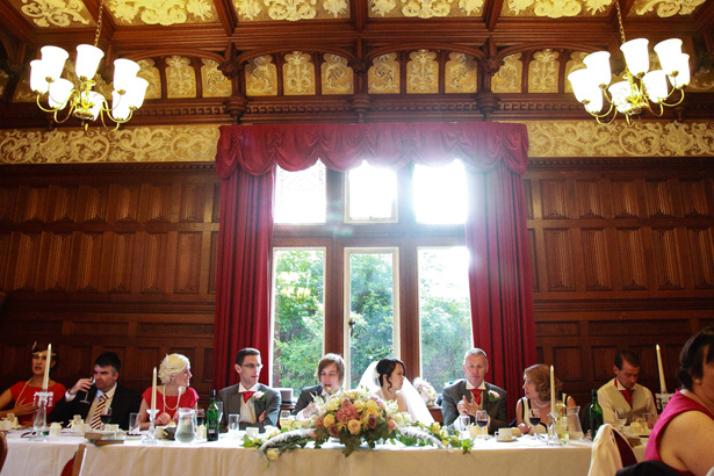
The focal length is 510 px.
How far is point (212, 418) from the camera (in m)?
3.641
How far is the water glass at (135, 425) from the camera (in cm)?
381.4
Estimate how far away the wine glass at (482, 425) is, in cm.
383.8
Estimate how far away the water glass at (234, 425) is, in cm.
399.8
